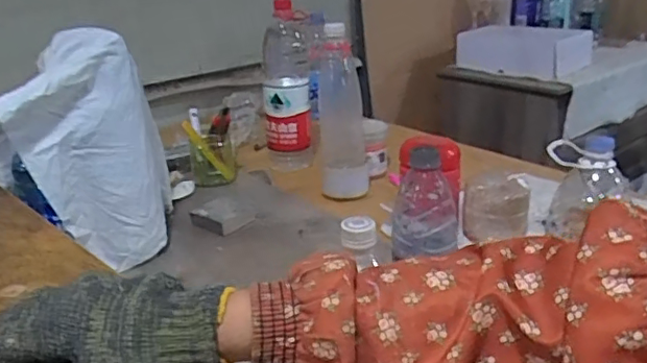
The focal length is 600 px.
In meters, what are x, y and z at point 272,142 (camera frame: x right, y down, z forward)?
(-0.095, -0.073, 1.114)

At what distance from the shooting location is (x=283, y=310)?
0.333 m

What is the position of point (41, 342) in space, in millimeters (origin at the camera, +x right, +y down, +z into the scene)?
(-152, 87, 317)

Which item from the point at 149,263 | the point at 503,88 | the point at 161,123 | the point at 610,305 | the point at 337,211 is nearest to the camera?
the point at 610,305

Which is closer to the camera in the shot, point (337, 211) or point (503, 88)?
point (337, 211)

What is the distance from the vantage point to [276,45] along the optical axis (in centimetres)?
101.5

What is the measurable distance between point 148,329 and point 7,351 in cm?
7.9

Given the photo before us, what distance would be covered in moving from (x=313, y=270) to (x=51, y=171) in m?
0.493

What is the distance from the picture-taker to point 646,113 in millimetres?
1804

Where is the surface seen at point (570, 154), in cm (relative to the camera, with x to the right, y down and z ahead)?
(30.0, -3.3, 74.0)

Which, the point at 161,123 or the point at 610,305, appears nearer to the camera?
the point at 610,305

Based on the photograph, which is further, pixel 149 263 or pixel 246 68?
pixel 246 68

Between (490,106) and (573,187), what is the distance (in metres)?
0.905

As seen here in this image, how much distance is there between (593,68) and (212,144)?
1095mm

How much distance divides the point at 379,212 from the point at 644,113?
1194 mm

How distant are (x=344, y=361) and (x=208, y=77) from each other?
1231mm

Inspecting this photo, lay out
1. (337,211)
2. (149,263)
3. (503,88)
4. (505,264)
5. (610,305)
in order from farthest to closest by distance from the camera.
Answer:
(503,88) → (337,211) → (149,263) → (505,264) → (610,305)

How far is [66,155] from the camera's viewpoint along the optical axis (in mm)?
722

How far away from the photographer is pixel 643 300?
275 mm

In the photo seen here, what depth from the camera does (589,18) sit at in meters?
1.773

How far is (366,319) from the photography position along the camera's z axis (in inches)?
12.80

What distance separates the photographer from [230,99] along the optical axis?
137.5cm

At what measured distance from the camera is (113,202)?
0.766 meters
